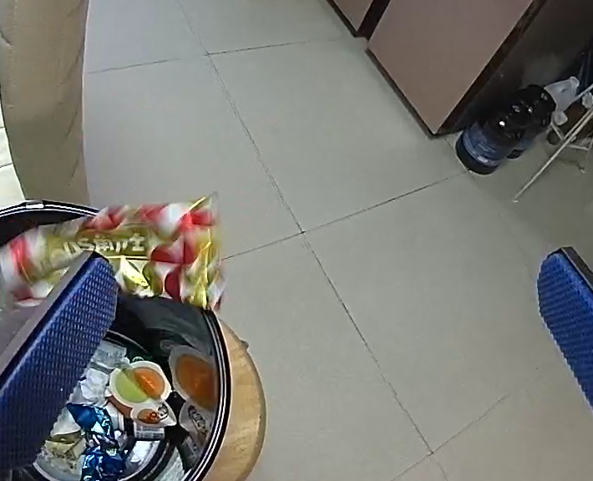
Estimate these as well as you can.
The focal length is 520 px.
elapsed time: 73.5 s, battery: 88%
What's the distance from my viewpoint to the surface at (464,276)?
roughly 1.24m
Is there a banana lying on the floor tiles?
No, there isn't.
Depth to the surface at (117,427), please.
roughly 0.45m
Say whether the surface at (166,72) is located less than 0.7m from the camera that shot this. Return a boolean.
false
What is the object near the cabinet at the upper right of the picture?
It is a large dark plastic bottle with a pale top.
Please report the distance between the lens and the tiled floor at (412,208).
roughly 1.30m
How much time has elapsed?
73.5 s
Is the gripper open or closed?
Open
